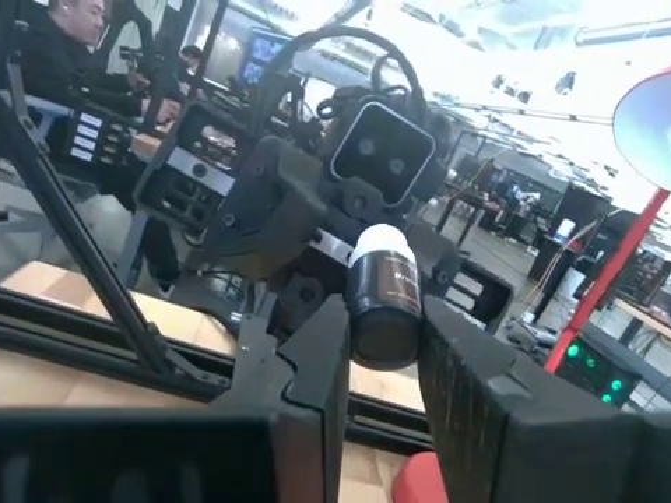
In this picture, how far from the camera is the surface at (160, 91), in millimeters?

1847 mm

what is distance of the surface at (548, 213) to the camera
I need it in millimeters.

4702 mm

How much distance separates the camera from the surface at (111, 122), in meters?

1.657 m

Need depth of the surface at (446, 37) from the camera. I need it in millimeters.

4763 mm

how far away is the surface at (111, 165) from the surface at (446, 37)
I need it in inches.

163.2 in

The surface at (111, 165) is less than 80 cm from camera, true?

No

